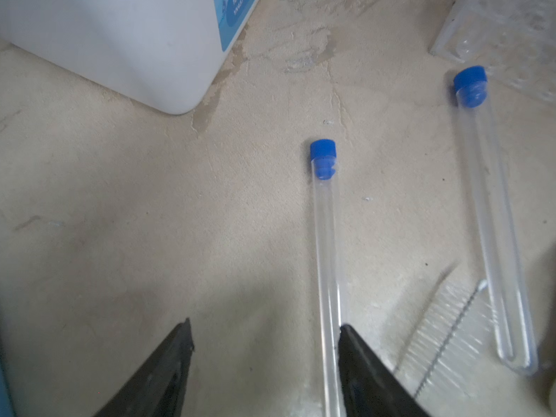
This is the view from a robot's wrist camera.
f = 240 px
If a spotlight crossed the photo starting at the right edge, would it light the test tube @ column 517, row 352 before or after lighting the centre?
Answer: before
To approach the blue lid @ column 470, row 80 from its side facing toward the gripper, should you come in from the left or right, in the camera's view?
Answer: left
